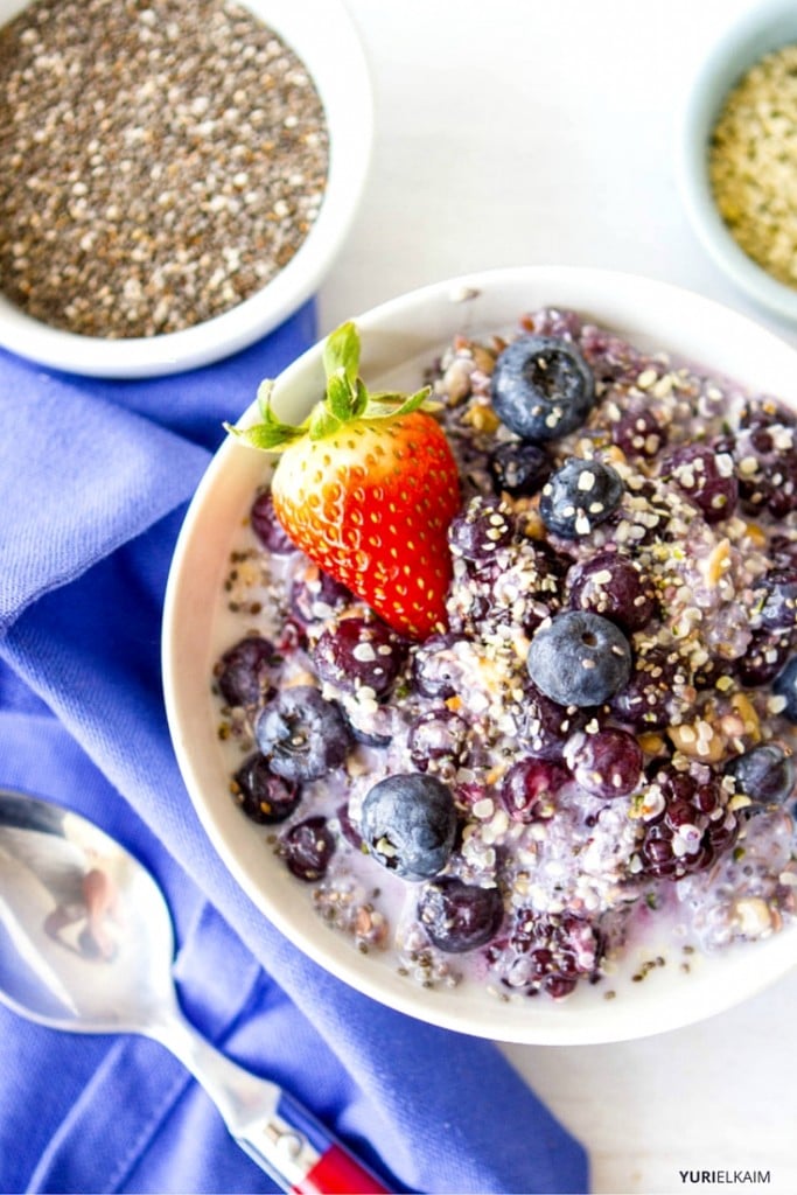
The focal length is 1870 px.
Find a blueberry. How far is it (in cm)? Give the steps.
Position in the image: (542, 388)
Edge pixels: (521, 337), (560, 435)
Apparent span = sqrt((560 - 521)^2 + (435 - 337)^2) = 105 px
True span: about 1.7 cm
Depth = focal length * true span / apparent span = 1870 * 1.7 / 105 = 30.3 cm
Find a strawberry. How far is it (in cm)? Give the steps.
Position in the image: (365, 490)
Edge pixels: (328, 340), (428, 634)
Apparent span = sqrt((428 - 328)^2 + (634 - 340)^2) = 311 px
True span: about 4.8 cm
Depth = focal length * true span / apparent span = 1870 * 4.8 / 311 = 28.9 cm
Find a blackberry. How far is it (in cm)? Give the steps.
Position in the image: (685, 825)
Edge pixels: (670, 879), (698, 780)
Apparent span = sqrt((698 - 670)^2 + (879 - 780)^2) = 103 px
True span: about 1.6 cm
Depth = focal length * true span / apparent span = 1870 * 1.6 / 103 = 29.0 cm
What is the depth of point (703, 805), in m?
0.282
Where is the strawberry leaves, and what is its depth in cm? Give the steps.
Position in the image: (333, 404)
Edge pixels: (237, 438), (428, 388)
Apparent span = sqrt((428 - 237)^2 + (438 - 388)^2) = 197 px
True span: about 3.1 cm
Depth = focal length * true span / apparent span = 1870 * 3.1 / 197 = 29.4 cm
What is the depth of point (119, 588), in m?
0.341
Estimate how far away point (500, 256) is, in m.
0.359
